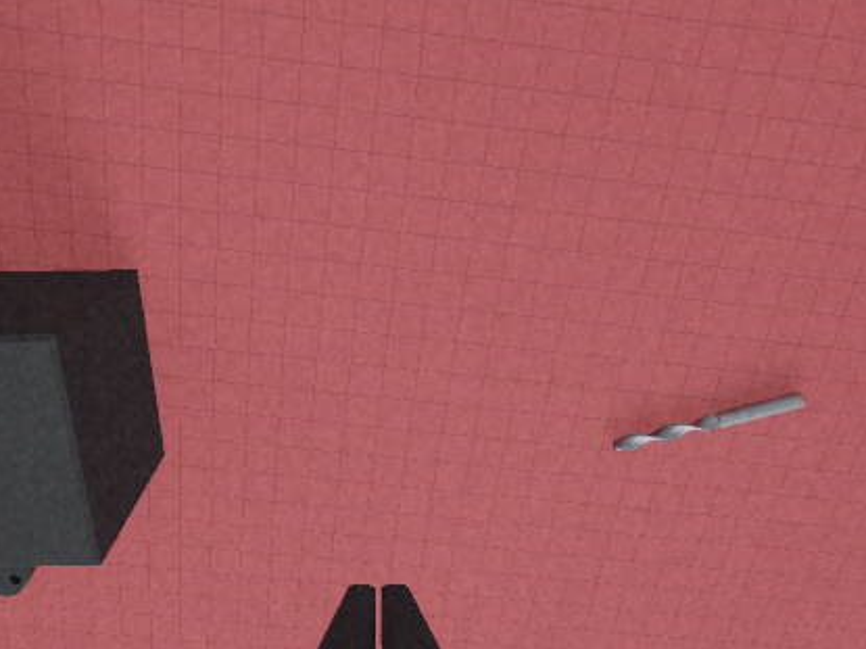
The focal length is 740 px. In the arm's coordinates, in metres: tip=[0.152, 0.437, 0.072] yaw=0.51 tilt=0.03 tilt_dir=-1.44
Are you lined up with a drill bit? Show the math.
Drill bit: pixel (716, 420)
Spot straight below the gripper: (379, 401)
Offset right in the image ≈ 0.105 m
Offset up in the image ≈ -0.005 m
Image right, in the arm's axes = (cos(yaw), sin(yaw)) = (cos(0.51), sin(0.51)) = (0.873, 0.488)
Image up, in the arm's axes = (-sin(yaw), cos(yaw)) = (-0.488, 0.873)
Move = offset right × image right + offset up × image up = 0.105 × (0.873, 0.488) + (-0.005) × (-0.488, 0.873) = (0.094, 0.047) m
Target = tip + move = (0.152, 0.437) + (0.094, 0.047) = (0.246, 0.484) m
Distance to move = √(0.094² + 0.047²) = 0.105 m
Lined up (within 0.02 m)? 0.105 ≥ 0.02, so no
